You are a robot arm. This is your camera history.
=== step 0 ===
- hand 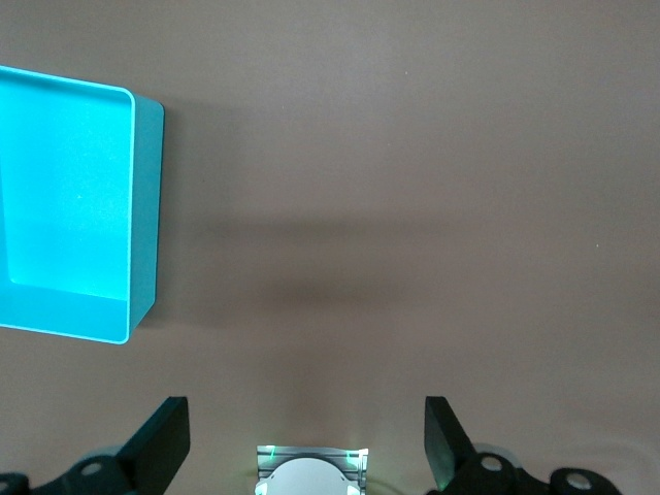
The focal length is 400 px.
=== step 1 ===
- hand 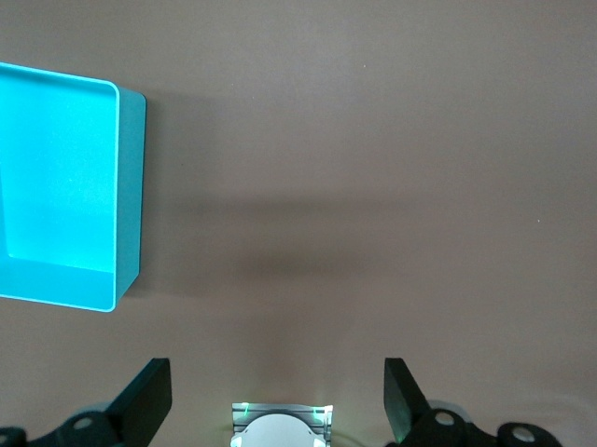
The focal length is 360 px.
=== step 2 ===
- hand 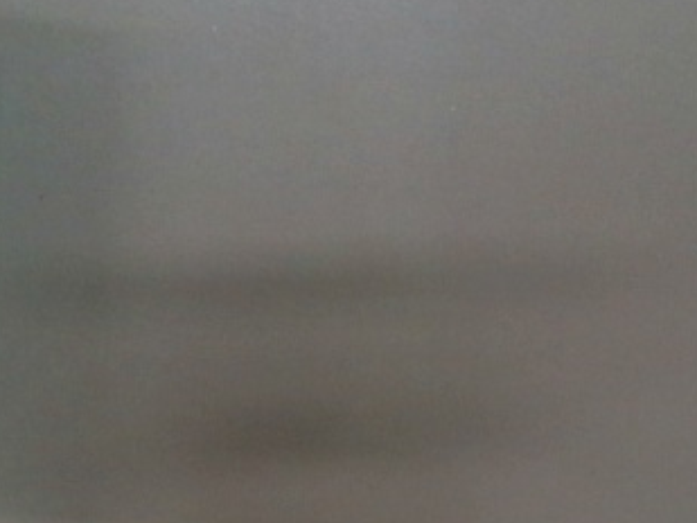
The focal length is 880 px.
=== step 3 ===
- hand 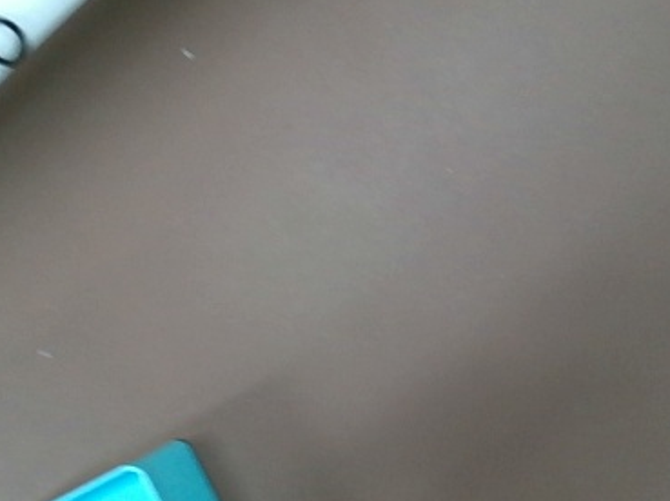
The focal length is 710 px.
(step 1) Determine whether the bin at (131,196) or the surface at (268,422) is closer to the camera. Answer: bin at (131,196)
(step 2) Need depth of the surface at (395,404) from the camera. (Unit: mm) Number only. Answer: 587
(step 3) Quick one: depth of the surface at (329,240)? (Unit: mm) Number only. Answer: 574
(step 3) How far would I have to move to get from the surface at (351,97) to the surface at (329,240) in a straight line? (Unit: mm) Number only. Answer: 115
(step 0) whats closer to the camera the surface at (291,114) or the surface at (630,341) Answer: surface at (291,114)
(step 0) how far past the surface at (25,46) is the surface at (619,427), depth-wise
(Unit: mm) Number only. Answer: 183
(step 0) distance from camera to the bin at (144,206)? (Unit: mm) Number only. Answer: 516
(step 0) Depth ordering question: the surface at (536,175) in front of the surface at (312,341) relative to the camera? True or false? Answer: true
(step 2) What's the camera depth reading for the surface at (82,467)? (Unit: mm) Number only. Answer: 599
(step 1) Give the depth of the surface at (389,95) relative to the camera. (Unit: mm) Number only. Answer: 525
